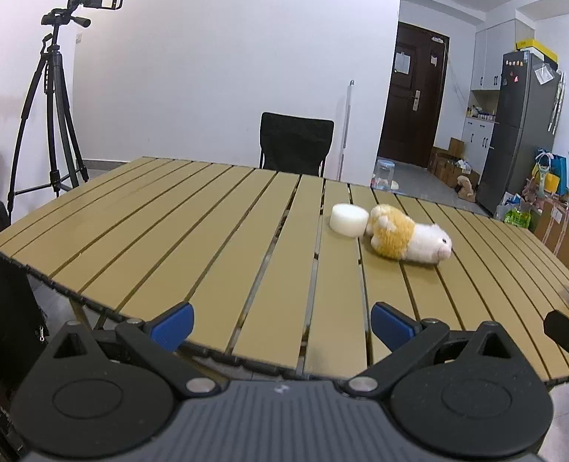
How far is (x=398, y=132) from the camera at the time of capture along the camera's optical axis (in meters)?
3.635

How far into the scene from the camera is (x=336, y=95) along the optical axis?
1611 millimetres

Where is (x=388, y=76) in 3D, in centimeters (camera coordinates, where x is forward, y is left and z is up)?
(148.9, -66.0, 99.4)

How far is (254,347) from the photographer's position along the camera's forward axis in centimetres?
21.6

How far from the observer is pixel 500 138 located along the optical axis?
2116 mm

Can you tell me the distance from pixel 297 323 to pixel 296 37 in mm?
1818

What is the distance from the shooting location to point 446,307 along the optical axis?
282 mm

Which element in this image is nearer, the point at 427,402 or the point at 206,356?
the point at 427,402

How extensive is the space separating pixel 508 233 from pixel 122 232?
827mm

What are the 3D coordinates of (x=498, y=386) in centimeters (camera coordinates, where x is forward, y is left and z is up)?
(4.6, -5.4, -3.9)

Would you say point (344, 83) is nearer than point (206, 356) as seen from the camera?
No

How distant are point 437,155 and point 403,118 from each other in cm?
72.9

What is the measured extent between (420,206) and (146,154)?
2.095m

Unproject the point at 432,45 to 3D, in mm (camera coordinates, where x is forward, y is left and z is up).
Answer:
(2935, -2143, 2698)

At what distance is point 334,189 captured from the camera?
2.032 feet

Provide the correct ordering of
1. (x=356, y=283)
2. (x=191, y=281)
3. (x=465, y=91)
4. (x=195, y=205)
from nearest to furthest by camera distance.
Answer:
(x=191, y=281)
(x=356, y=283)
(x=195, y=205)
(x=465, y=91)

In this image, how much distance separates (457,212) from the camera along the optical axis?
61.3 centimetres

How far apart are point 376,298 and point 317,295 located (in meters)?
0.068

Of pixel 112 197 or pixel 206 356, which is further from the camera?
pixel 112 197

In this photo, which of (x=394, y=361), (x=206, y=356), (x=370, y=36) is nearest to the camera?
(x=394, y=361)

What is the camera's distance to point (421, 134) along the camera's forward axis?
11.714 ft

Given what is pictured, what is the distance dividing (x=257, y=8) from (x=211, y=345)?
1994 millimetres

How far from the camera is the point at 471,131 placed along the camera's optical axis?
10.216 ft
